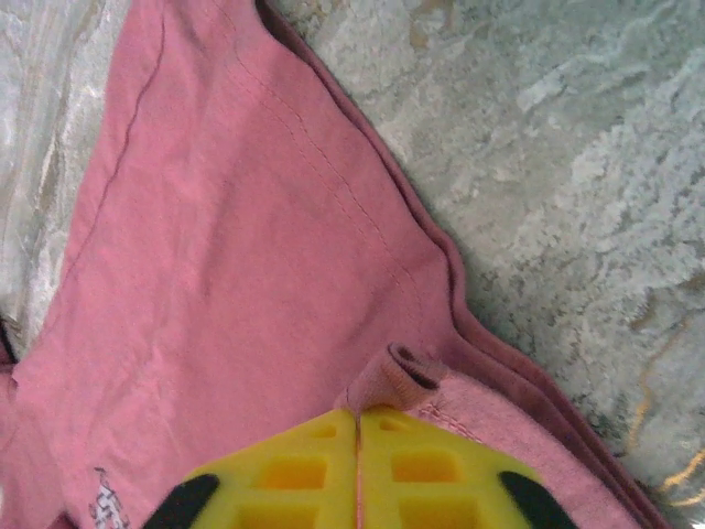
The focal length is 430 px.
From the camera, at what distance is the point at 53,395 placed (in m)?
0.317

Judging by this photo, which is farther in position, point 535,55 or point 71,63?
point 71,63

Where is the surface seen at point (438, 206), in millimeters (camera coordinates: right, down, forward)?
(24, -17, 123)

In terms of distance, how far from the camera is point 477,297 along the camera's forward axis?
0.121 meters

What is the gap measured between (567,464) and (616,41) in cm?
10.0

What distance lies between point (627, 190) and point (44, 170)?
1.033 feet

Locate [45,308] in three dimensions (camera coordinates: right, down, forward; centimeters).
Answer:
(-22.5, 3.1, 31.1)

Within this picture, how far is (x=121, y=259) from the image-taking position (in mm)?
229

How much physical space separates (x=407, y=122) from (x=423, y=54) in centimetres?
1.8

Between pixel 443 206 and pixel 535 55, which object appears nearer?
pixel 535 55

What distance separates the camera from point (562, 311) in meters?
0.108

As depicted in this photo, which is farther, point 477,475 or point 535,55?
point 535,55

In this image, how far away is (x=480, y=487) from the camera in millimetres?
60

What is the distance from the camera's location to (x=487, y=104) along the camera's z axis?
11.0cm

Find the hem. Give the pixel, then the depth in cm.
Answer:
(404, 377), 8.6 cm

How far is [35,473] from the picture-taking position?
37.6 centimetres

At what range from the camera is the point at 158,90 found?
0.603 feet

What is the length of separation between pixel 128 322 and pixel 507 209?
215mm
